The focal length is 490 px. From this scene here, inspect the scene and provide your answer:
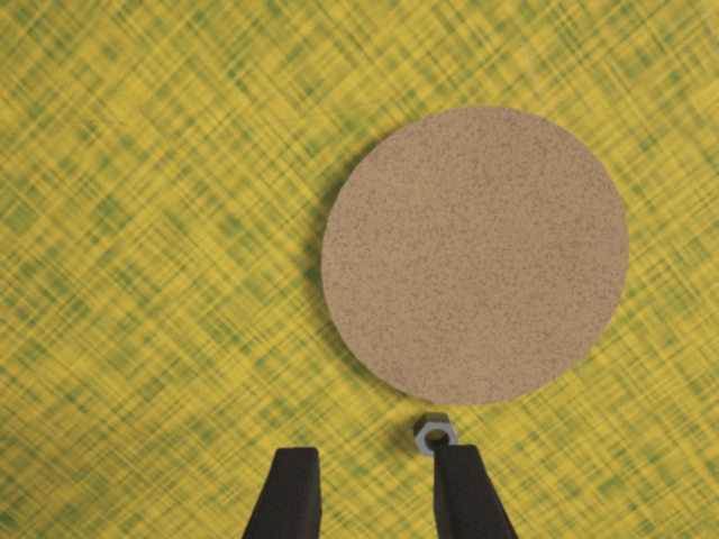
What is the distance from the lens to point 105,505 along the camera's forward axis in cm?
17.4

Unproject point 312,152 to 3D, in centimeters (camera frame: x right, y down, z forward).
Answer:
(-1.4, -3.5, 14.5)

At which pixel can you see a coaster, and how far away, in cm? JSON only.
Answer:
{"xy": [475, 255], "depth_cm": 14.9}

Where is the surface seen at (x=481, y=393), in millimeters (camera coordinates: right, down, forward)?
(40, 40, 159)

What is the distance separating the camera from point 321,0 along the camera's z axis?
0.445ft

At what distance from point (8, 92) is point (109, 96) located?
0.03 metres

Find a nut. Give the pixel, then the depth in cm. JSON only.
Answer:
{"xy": [429, 423], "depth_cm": 15.9}

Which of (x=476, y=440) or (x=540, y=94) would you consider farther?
(x=476, y=440)

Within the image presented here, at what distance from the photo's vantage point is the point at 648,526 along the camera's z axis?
0.18 m

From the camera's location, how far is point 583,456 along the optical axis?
0.17 meters

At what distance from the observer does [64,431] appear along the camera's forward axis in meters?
0.17

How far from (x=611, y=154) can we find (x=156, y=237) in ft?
0.46

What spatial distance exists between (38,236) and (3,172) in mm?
21

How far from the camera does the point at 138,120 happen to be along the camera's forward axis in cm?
14.3

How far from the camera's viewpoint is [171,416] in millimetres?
166

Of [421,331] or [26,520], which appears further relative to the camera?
[26,520]

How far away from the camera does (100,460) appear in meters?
0.17
